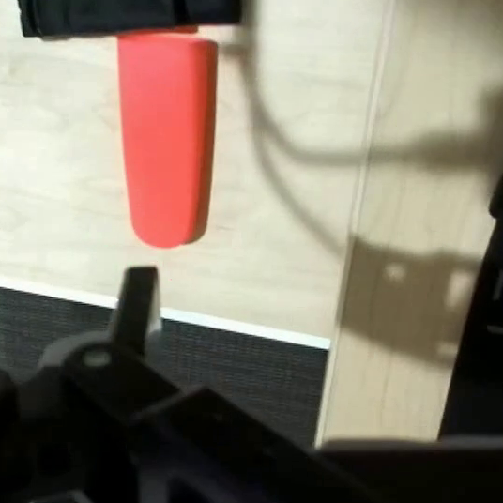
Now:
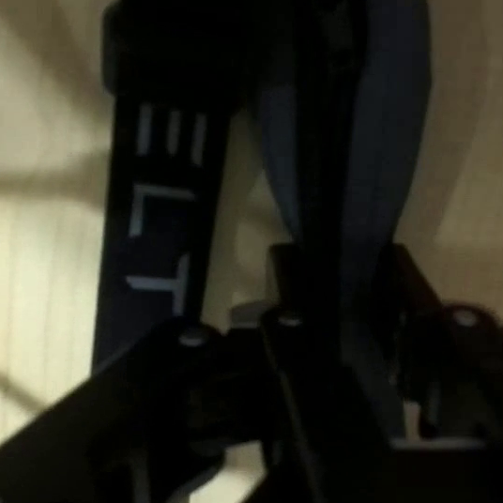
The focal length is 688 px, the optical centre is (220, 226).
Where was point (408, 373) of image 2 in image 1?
on the gripper
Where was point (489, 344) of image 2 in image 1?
on the gripper
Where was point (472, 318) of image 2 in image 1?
on the gripper
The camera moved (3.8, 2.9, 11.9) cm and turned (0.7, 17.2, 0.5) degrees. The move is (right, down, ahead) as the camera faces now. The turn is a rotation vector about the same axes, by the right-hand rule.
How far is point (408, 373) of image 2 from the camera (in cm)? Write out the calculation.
Same point in image 1: it moves with the camera, so can't triangulate
Depth by eye: about 14.4 cm
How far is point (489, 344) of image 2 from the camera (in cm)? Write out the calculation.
Same point in image 1: it moves with the camera, so can't triangulate
Depth by eye: about 12.1 cm
